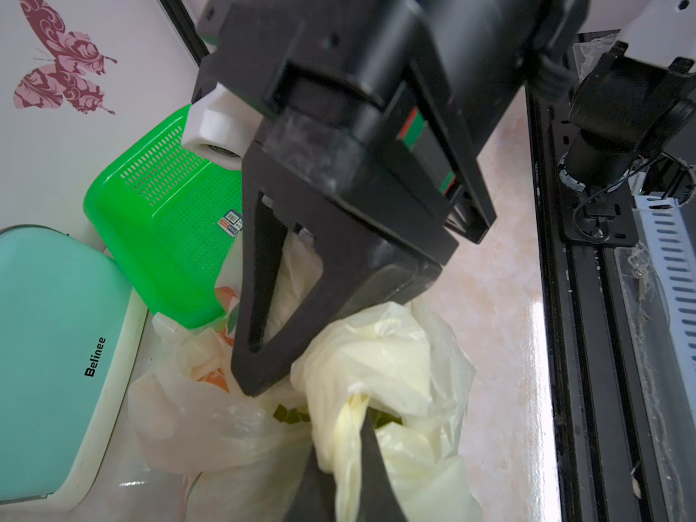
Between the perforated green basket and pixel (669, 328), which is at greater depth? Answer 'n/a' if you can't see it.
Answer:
the perforated green basket
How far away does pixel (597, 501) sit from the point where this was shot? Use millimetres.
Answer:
257 mm
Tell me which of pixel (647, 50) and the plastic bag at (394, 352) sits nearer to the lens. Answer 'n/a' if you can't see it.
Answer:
the plastic bag at (394, 352)
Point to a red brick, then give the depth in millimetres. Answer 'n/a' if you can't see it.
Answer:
n/a
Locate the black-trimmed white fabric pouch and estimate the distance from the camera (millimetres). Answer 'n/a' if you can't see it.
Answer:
n/a
